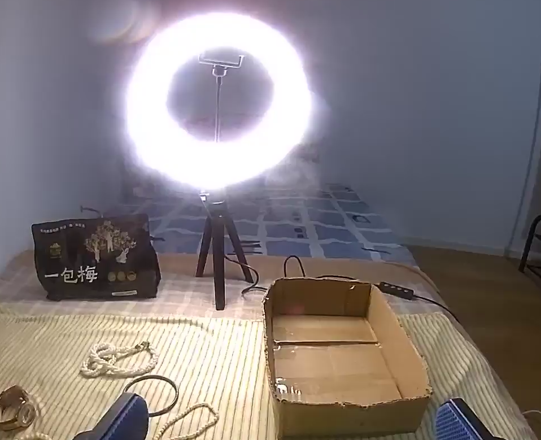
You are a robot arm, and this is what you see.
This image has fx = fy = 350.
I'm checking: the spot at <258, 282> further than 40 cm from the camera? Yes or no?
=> yes
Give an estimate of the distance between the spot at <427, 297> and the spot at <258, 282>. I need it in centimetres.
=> 33.6 cm
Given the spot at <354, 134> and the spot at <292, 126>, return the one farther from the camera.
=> the spot at <354, 134>
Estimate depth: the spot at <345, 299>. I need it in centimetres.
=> 54.0 cm
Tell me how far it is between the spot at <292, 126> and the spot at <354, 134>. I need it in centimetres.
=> 135.9 cm
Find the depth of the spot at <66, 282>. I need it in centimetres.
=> 55.6 cm
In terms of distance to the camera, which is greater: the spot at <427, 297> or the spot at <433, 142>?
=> the spot at <433, 142>
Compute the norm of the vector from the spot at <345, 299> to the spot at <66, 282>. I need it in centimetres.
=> 50.0 cm
